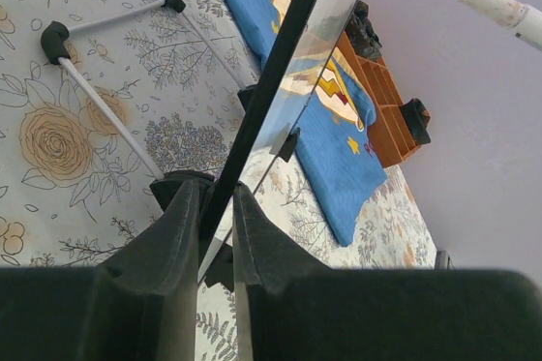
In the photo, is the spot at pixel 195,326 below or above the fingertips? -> below
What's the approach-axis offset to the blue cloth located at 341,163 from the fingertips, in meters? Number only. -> 0.208
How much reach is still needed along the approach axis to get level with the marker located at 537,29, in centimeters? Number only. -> 3.3
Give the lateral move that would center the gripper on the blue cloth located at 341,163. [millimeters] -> right by 138
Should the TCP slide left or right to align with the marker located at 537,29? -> right
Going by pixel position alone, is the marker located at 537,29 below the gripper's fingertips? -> no
